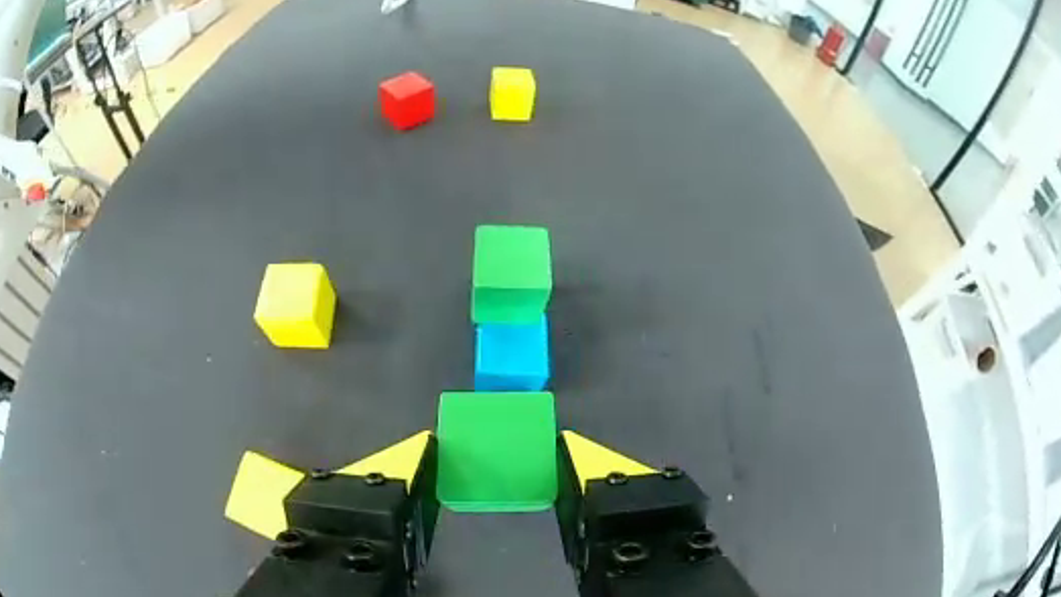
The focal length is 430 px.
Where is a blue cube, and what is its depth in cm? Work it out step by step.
Location: (510, 352)
Endpoints: (475, 353), (546, 353)
Size in pixels = 546 - 475 = 71 px
True size ≈ 3.0 cm
Depth = focal length · true size / size in pixels = 430 · 3.0 / 71 = 18.2 cm
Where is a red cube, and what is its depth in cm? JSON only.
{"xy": [406, 94], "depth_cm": 27.7}
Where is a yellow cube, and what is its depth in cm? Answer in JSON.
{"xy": [299, 297], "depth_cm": 17.8}
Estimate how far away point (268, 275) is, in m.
0.183
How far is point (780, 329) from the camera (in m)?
0.234
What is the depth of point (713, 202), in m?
0.292
